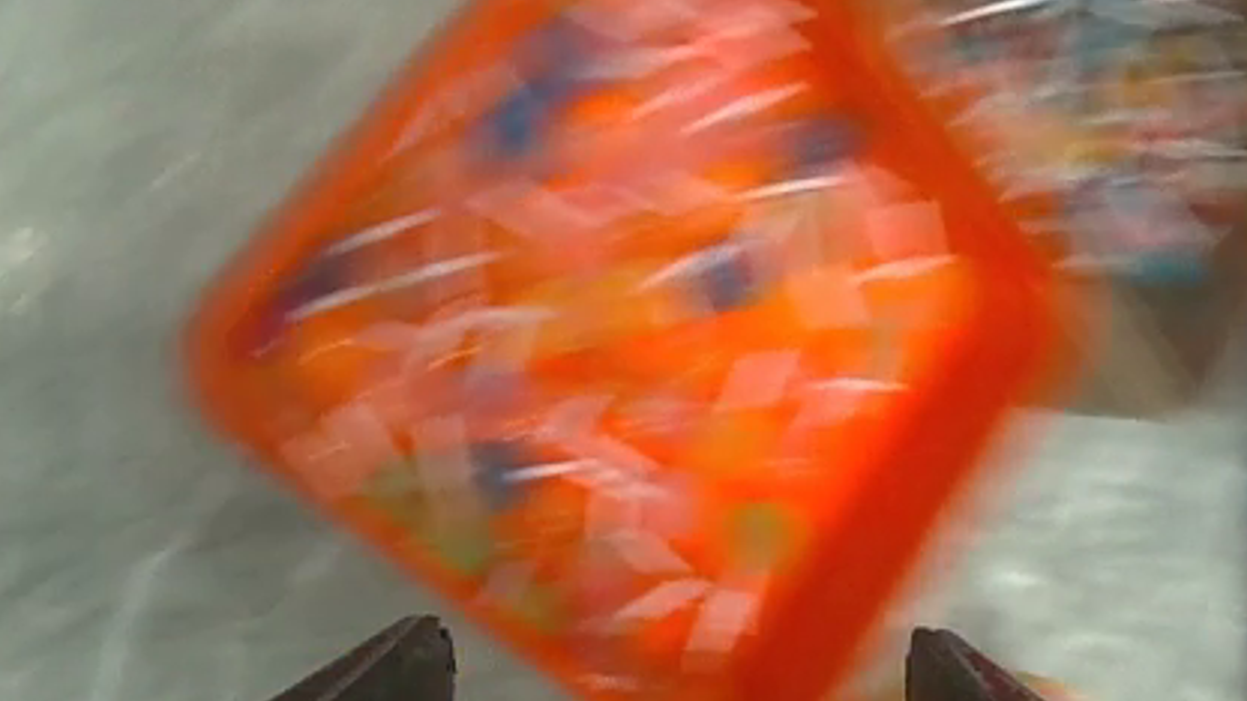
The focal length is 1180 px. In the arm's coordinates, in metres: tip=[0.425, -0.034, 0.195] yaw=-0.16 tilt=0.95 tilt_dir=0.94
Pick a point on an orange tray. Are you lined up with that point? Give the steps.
Orange tray: at (645, 325)
Where the gripper would land if it went straight down: (331, 532)
Error right in the picture ≈ 0.086 m
Error up in the picture ≈ 0.056 m
Picture right, in the arm's axes = (cos(yaw), sin(yaw)) = (cos(-0.16), sin(-0.16)) = (0.987, -0.159)
Picture up, in the arm's axes = (-sin(yaw), cos(yaw)) = (0.159, 0.987)
Move = error right · picture right + error up · picture up = 0.086 · (0.987, -0.159) + 0.056 · (0.159, 0.987) = (0.094, 0.042) m
Target = tip + move = (0.425, -0.034) + (0.094, 0.042) = (0.519, 0.008) m
Distance to move = √(0.094² + 0.042²) = 0.103 m
Lined up (within 0.02 m)? 0.103 ≥ 0.02, so no
